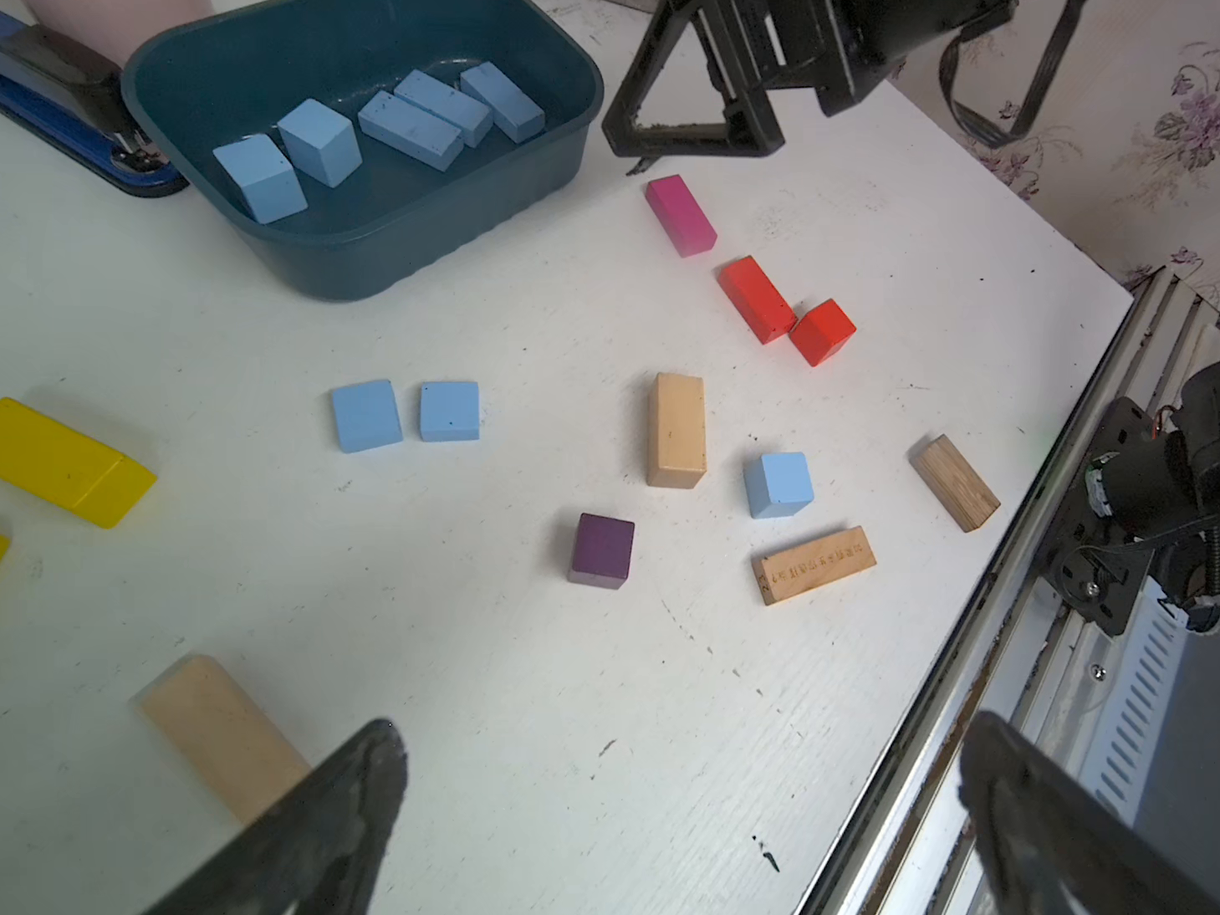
How wide should I open the fingers to get around the small matte sky-blue cube located at <776, 476>?
1) 0.011 meters
2) 0.038 meters
3) 0.071 meters
4) 0.021 meters
Answer: 2) 0.038 meters
depth of the small matte sky-blue cube located at <776, 476>
1) 0.075 meters
2) 0.124 meters
3) 0.337 meters
4) 0.204 meters
Answer: 3) 0.337 meters
The dark teal plastic tub or the neighbour cube located at <604, 542>, farther from camera?
1) the dark teal plastic tub
2) the neighbour cube
Answer: 1) the dark teal plastic tub
